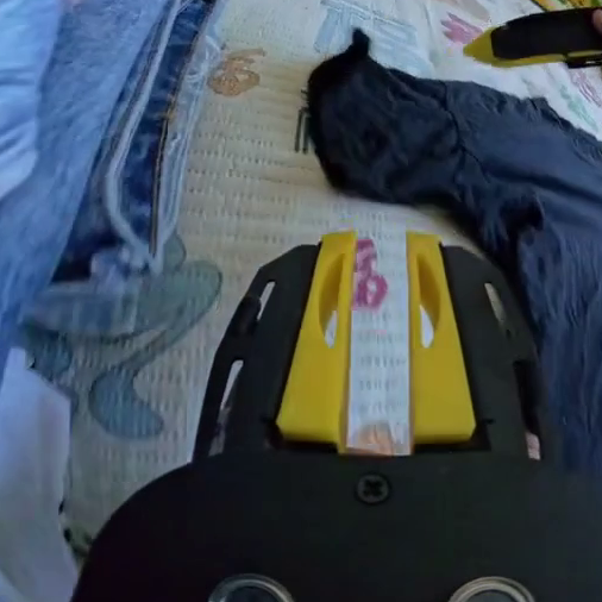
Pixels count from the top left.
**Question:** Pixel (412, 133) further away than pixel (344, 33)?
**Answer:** Nope.

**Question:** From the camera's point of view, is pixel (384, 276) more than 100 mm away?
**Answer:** Yep.

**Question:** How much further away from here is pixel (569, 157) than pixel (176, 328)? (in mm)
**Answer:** 125 mm.

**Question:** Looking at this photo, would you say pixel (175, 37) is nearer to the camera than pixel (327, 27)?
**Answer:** Yep.

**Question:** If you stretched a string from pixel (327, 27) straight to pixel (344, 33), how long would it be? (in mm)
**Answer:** 21 mm.

